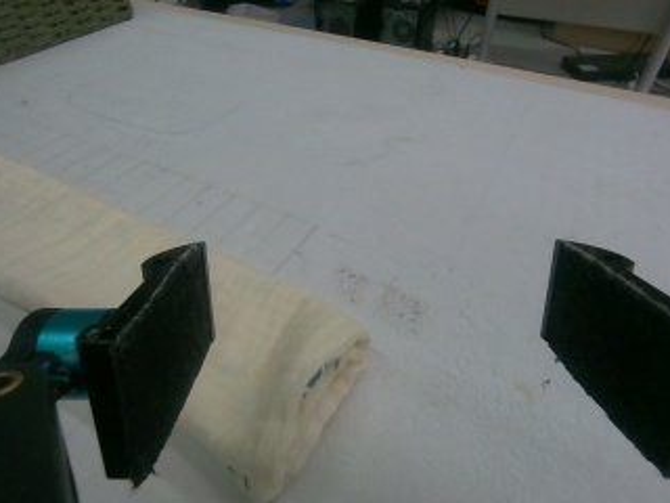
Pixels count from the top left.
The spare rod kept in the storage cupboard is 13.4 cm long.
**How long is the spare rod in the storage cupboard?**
13.4 cm

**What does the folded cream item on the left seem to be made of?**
Thin woven fabric

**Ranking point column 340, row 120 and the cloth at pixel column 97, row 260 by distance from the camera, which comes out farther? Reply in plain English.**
Looking at point column 340, row 120 and the cloth at pixel column 97, row 260, the one further back is point column 340, row 120.

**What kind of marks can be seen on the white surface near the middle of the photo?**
Small reddish-brown specks

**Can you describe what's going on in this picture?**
Two dark gripper fingers reach in from either side above a pale, whitish work surface. A folded cream-coloured cloth lies at the lower left, and a green textured item sits in the top left corner. Beyond the far edge of the surface there are cables and dark equipment in the background.

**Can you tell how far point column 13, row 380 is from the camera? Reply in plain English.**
In camera coordinates, point column 13, row 380 has a depth of 66 mm.

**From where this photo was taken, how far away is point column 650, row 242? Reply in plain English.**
The z-distance from the camera to point column 650, row 242 is 250 mm.

